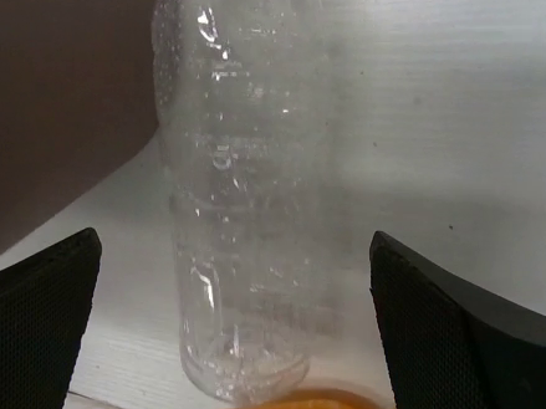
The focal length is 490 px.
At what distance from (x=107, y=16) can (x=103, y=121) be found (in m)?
0.041

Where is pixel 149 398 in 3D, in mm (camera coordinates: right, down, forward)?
(-86, 135, 339)

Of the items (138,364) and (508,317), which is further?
(138,364)

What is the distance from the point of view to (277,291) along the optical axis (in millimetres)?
256

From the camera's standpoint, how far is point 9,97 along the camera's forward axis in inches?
4.97

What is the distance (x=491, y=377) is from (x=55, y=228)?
0.283 meters

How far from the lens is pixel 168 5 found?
0.166 meters

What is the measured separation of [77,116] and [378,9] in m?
0.116

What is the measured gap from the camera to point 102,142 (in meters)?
0.194

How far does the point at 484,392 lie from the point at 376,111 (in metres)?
0.140

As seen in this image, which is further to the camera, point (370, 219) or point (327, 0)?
point (370, 219)

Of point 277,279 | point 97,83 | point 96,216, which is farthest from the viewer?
point 96,216

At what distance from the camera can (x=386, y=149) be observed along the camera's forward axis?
20.4 cm

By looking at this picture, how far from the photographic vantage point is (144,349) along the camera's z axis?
31.8 centimetres

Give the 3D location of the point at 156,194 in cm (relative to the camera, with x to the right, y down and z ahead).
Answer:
(-6.3, -0.5, 25.9)

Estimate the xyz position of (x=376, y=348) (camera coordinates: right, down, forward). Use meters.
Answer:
(0.052, 0.073, 0.250)

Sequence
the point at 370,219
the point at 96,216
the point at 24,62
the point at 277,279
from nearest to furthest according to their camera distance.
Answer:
1. the point at 24,62
2. the point at 370,219
3. the point at 277,279
4. the point at 96,216

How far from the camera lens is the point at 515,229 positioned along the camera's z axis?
199 millimetres

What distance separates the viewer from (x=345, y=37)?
0.190 metres

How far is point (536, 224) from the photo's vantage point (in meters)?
0.195

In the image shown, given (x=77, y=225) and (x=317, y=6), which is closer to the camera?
(x=317, y=6)

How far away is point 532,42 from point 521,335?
133 mm

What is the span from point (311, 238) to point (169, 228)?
81 millimetres
